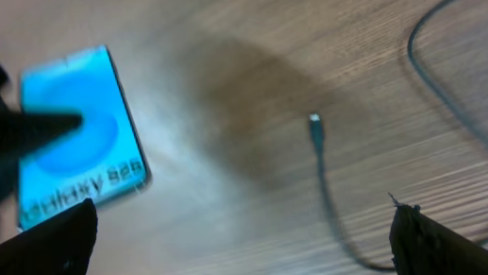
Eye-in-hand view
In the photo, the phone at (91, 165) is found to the left of the gripper.
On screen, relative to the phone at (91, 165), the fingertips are lower.
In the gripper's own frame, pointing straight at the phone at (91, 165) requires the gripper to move down.
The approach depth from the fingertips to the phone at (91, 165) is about 8 centimetres.
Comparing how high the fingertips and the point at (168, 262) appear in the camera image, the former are higher.
